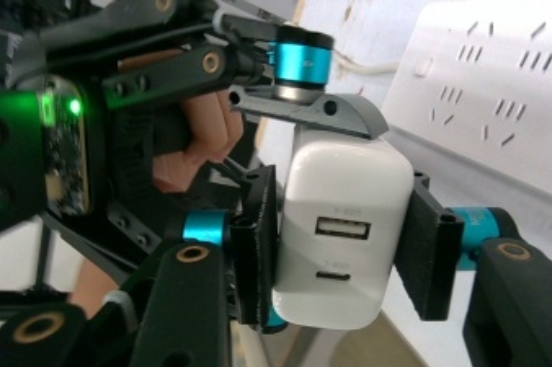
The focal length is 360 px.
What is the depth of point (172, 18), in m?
0.102
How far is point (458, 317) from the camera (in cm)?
21.7
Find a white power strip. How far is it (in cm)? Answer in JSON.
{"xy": [516, 87], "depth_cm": 18.0}
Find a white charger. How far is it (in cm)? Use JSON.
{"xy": [348, 190], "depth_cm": 8.0}
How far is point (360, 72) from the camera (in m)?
0.353
